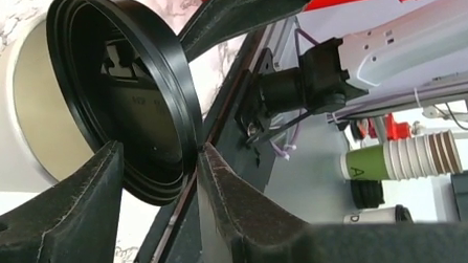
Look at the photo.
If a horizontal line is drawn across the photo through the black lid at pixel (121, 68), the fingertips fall below it.
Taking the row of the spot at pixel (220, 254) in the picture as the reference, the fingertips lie above it.
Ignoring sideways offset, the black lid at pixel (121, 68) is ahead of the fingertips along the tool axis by 2.7 centimetres.
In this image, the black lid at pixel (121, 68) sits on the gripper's left.
